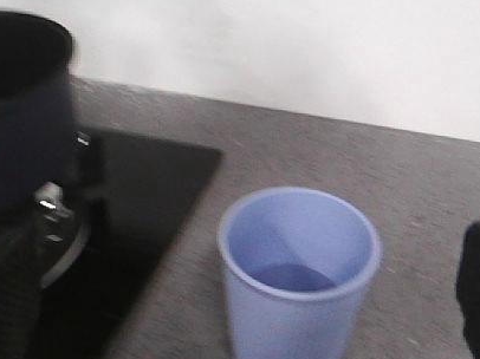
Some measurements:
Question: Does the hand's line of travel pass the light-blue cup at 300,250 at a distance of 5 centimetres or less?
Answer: no

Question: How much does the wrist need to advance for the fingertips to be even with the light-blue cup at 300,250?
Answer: 19.5 centimetres

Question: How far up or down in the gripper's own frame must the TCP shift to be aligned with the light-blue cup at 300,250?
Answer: down 13.0 centimetres

